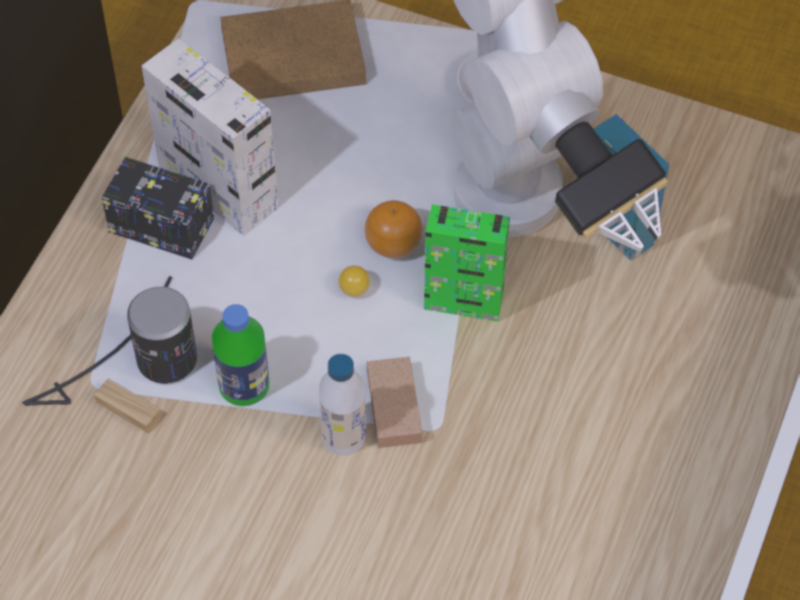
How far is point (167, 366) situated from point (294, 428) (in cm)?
16.8

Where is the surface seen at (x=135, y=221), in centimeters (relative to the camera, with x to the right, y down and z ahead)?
(-32.9, -9.8, 244.0)

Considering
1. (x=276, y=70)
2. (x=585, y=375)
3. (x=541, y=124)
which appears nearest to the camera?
(x=541, y=124)

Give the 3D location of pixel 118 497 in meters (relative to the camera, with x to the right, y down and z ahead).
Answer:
(-0.328, 0.230, 2.284)

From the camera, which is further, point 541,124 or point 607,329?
point 607,329

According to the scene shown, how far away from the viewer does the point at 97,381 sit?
7.772 ft

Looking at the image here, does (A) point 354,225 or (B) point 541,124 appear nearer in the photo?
(B) point 541,124

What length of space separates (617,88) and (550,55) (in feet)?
1.51

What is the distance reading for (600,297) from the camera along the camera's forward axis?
2438 millimetres

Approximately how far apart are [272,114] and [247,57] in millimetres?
86

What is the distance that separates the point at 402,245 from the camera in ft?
7.95

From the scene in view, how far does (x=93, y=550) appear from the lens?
7.371 feet

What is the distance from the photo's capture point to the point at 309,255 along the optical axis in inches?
97.27

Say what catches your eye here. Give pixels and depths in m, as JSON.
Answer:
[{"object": "box", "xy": [394, 402], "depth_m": 2.324}]

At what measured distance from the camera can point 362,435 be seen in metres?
2.30

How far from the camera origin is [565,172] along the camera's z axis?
8.345ft

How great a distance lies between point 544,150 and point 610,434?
0.36 m

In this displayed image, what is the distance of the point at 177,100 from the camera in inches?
93.12
